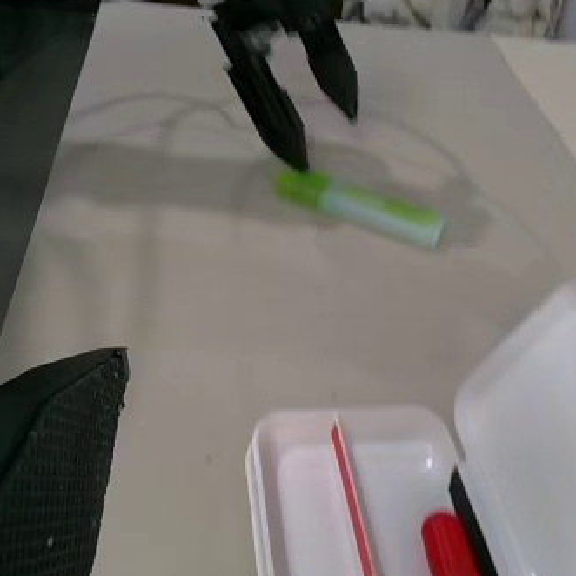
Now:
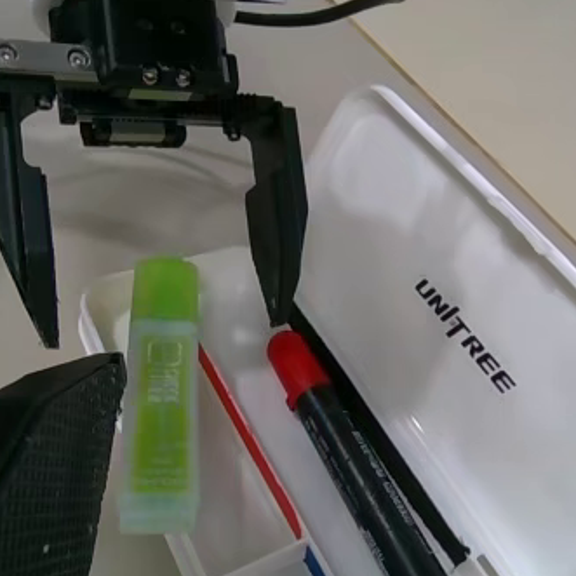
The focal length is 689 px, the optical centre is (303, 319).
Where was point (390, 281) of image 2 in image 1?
[571, 494]
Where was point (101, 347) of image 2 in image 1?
[261, 483]
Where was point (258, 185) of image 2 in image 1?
moved
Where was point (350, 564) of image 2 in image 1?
out of view
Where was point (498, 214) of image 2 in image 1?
out of view
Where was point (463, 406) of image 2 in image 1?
out of view
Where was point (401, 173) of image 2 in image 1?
out of view
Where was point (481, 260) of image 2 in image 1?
out of view
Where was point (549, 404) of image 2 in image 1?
out of view
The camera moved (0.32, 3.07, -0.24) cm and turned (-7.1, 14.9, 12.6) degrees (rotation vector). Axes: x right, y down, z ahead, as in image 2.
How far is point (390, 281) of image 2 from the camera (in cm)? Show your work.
Same point in image 1: (571, 494)
Lens distortion: small
With the camera's turn undone = (571, 494) rotated by (7.1, -14.9, -12.6) degrees = (397, 359)
Parallax in y = 359 - 281 = 78 px
Pixels from centre = 359 - 319 = 40 px
Depth = (focal length × move down - pixels from centre × move ahead) / parallax = (689 × 3.07 - 40 × (-0.24)) / 78 = (2115.23 - (-9.6)) / 78 = 2124.83 / 78 = 27.2 cm
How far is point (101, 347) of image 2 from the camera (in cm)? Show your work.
Same point in image 1: (261, 483)
Lens distortion: small
With the camera's turn undone = (261, 483) rotated by (7.1, -14.9, -12.6) degrees = (108, 426)
Parallax in y = 426 - 347 = 79 px
Pixels from centre = 426 - 319 = 107 px
Depth = (focal length × move down - pixels from centre × move ahead) / parallax = (689 × 3.07 - 107 × (-0.24)) / 79 = (2115.23 - (-25.68)) / 79 = 2140.91 / 79 = 27.1 cm
